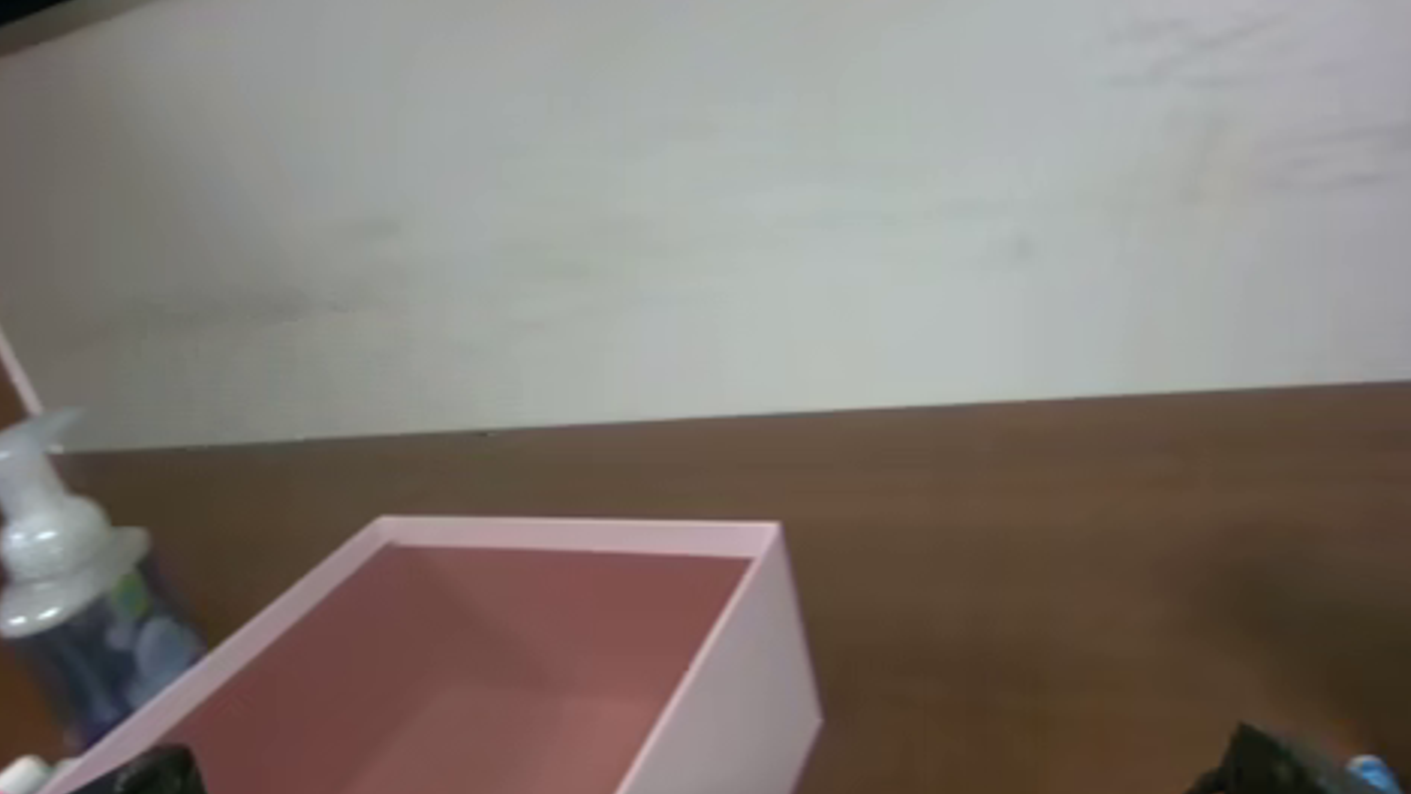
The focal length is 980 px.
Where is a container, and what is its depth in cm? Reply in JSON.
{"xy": [705, 786], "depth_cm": 29.4}
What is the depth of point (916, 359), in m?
0.633
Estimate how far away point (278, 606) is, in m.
0.395
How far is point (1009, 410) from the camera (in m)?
0.601
